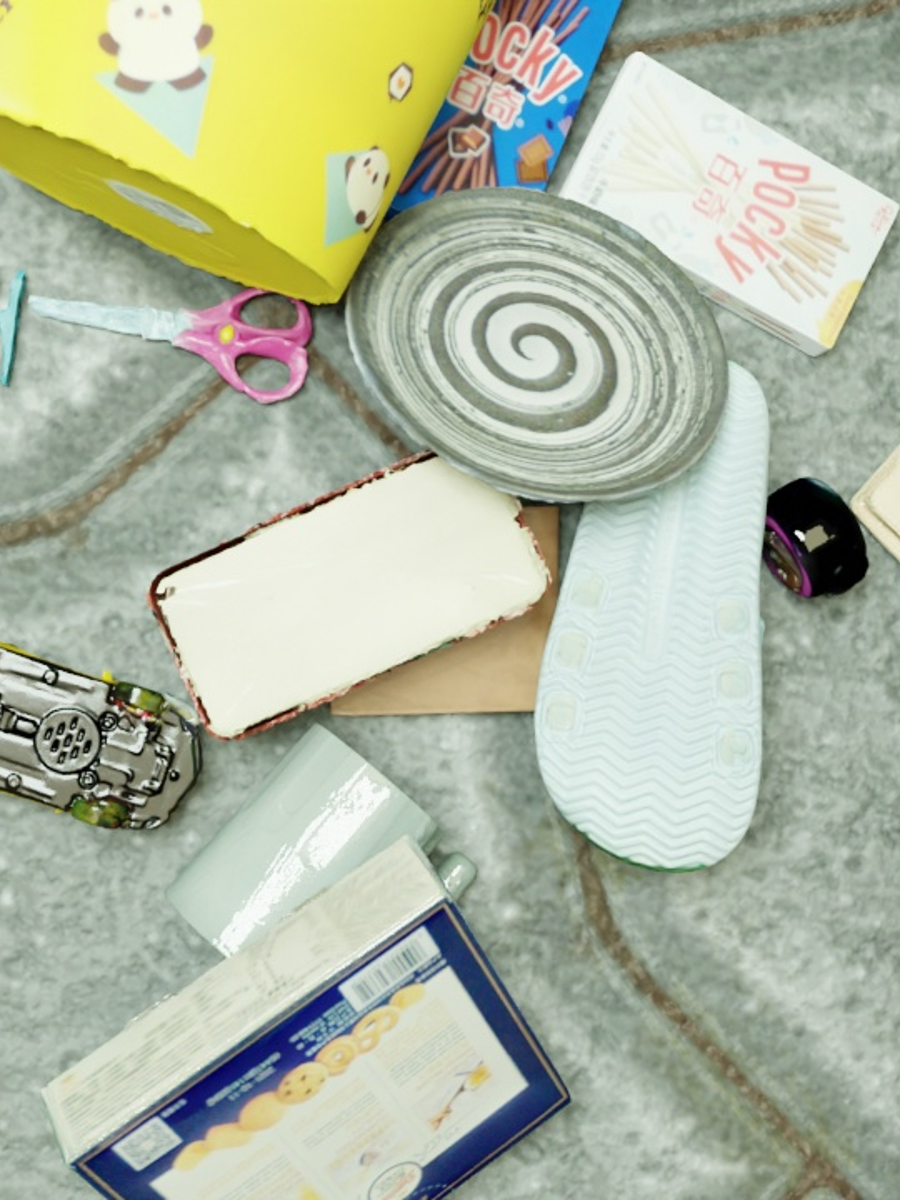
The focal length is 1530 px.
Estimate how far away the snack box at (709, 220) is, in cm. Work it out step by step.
Endpoints: (594, 124), (863, 284)
Physical size: about 15.7 cm
Apparent size = sqrt((863 - 594)^2 + (284 - 124)^2) = 313 px
Depth = focal length * physical size / apparent size = 1530 * 15.7 / 313 = 76.7 cm
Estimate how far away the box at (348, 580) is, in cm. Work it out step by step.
Endpoints: (177, 667), (521, 511)
Physical size: about 17.0 cm
Apparent size = sqrt((521 - 177)^2 + (667 - 511)^2) = 378 px
Depth = focal length * physical size / apparent size = 1530 * 17.0 / 378 = 68.8 cm
